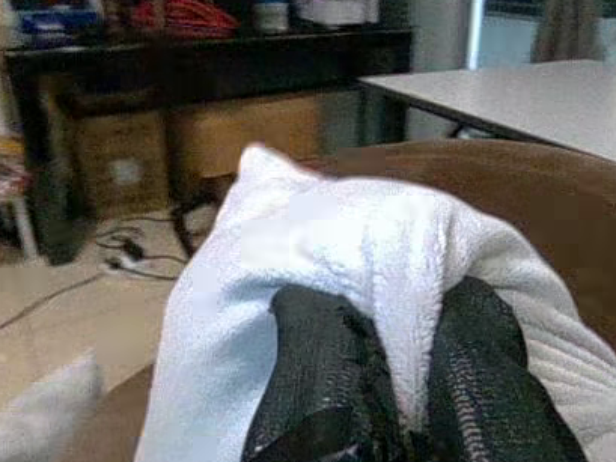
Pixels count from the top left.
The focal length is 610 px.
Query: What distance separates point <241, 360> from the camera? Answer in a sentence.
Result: It's 101 mm away.
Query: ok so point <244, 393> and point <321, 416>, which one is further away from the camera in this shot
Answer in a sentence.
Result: The farther one is point <244, 393>.
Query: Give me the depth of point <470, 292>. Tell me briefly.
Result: 83 mm from the camera.
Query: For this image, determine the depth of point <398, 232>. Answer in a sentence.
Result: I'd say 88 mm.
